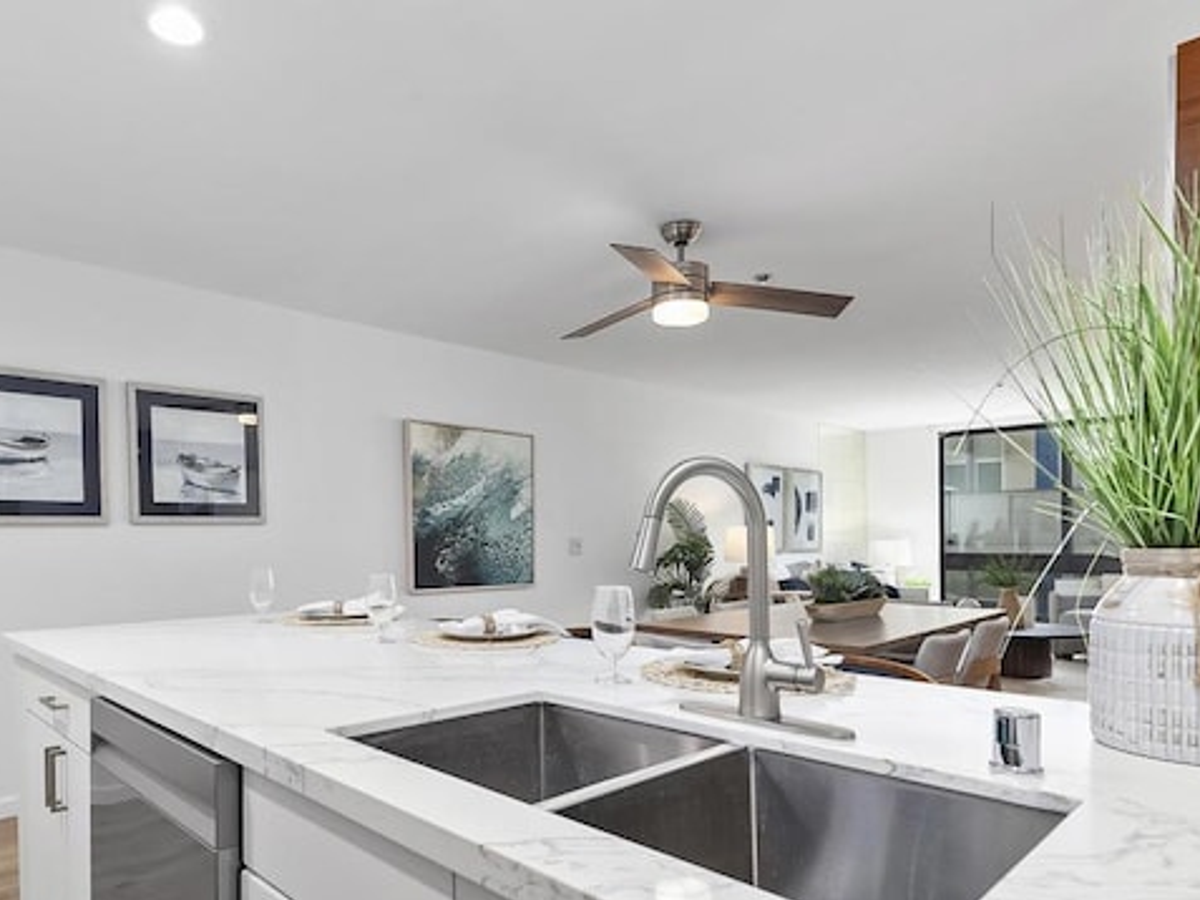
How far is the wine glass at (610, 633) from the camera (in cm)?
126.8
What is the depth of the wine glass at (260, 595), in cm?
235.0
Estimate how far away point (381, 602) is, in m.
1.981
